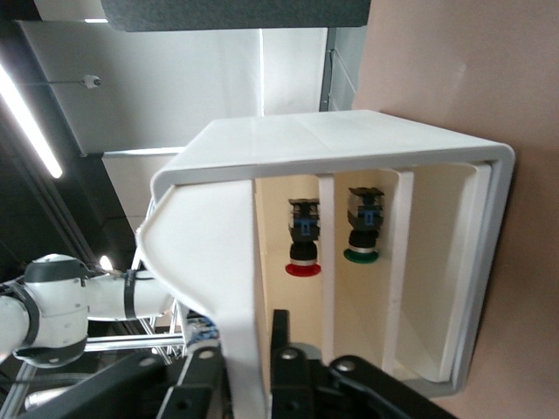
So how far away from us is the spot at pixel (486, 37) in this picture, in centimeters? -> 31.0 centimeters.
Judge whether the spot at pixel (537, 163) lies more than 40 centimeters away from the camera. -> Nope.
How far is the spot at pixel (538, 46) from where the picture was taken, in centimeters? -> 25.5 centimeters.
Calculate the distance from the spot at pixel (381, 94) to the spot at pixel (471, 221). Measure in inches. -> 13.5 inches.
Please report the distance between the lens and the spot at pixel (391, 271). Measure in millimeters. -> 321 millimeters.
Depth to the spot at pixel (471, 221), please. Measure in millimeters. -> 300 millimeters.
